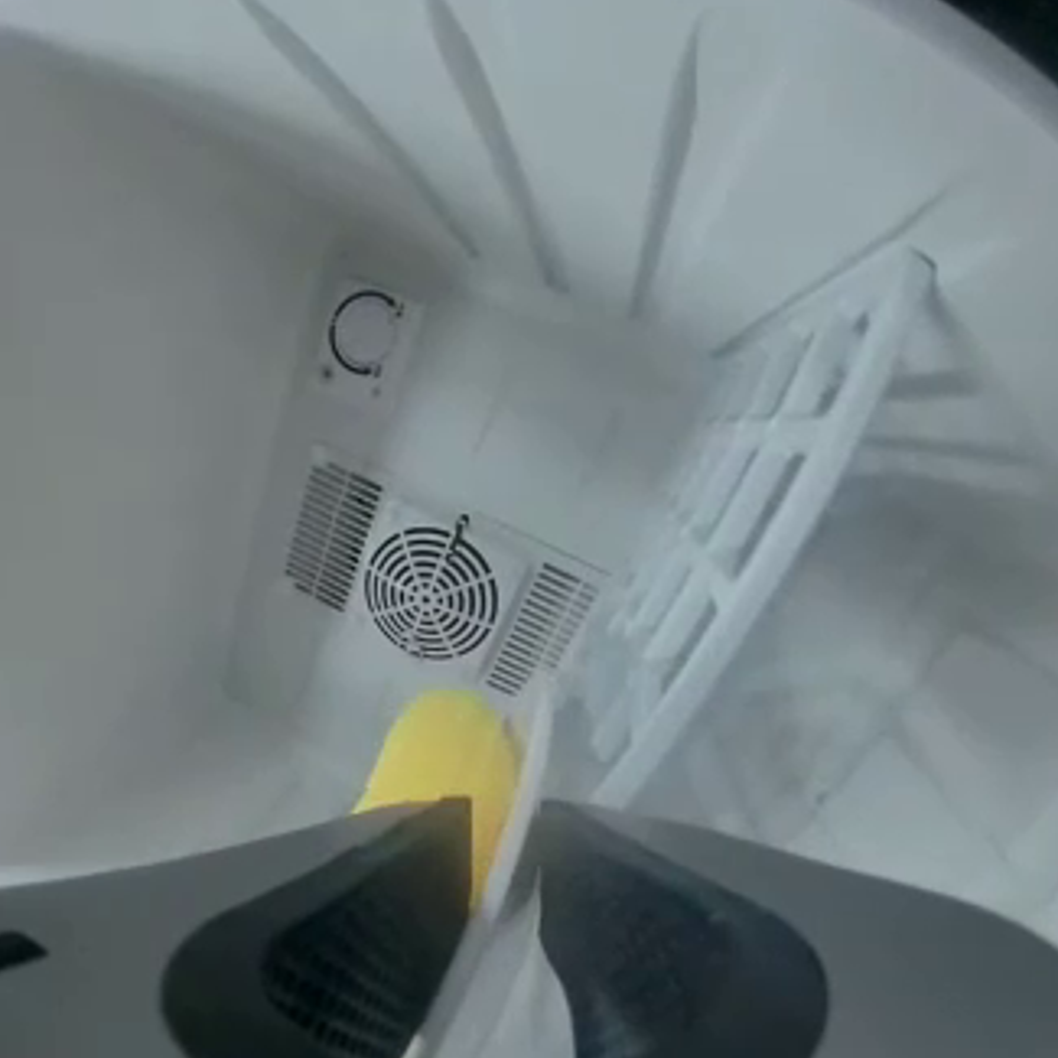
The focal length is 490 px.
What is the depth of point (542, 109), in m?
0.075
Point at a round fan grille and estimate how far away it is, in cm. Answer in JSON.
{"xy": [431, 590], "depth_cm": 27.4}
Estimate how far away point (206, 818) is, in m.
0.256
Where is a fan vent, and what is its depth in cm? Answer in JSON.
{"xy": [336, 509], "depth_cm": 27.9}
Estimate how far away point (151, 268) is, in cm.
15.0
